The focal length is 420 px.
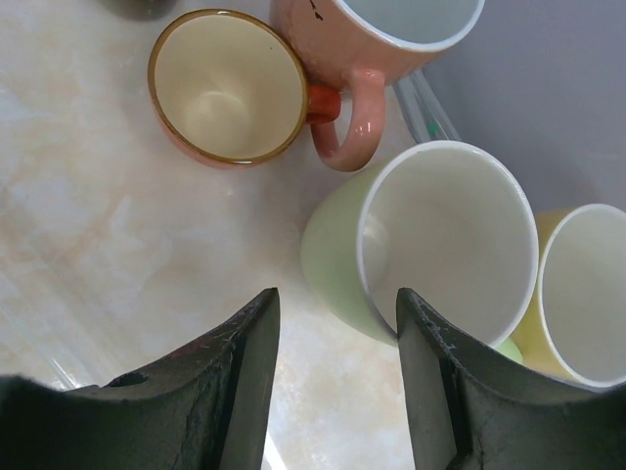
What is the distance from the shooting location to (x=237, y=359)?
0.292 ft

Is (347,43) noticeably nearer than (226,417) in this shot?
No

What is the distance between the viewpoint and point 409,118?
0.900 ft

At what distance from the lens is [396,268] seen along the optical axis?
243mm

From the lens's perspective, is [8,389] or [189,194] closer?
[8,389]

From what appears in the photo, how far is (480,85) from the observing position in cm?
27.4

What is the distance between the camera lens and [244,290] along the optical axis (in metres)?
0.230

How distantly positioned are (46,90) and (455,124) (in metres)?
0.239

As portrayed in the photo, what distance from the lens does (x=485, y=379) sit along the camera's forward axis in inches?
2.79

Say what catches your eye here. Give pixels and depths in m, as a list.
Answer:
- green cup (449,235): 0.199 m
- yellow cup (600,294): 0.202 m
- orange cup (223,88): 0.221 m

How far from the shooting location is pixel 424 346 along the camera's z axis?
0.097 meters

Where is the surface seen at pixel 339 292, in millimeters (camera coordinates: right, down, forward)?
(11, 22, 161)

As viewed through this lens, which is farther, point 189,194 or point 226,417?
point 189,194

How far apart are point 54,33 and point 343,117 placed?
145 mm

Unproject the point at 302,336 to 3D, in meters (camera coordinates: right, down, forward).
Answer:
(-0.005, 0.057, 0.237)

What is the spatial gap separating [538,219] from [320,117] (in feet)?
0.370

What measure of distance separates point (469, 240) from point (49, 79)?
212 millimetres

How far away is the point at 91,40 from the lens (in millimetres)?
218
